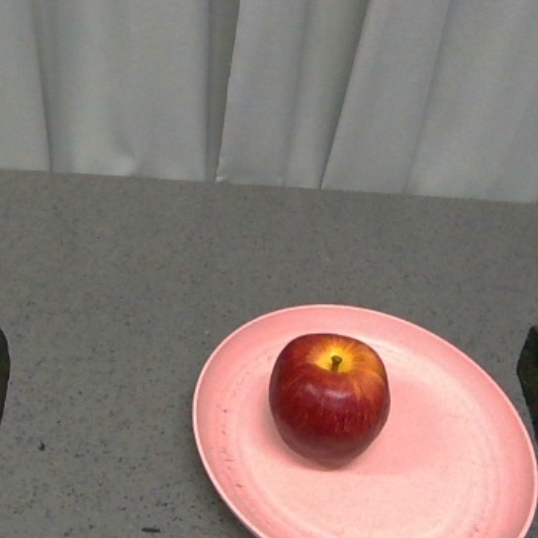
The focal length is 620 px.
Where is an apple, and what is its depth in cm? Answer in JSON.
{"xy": [329, 395], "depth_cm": 37.2}
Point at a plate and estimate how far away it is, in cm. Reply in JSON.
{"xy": [449, 484], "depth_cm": 39.8}
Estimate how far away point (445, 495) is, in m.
0.391
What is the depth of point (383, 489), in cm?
39.3
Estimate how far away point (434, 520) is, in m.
0.377
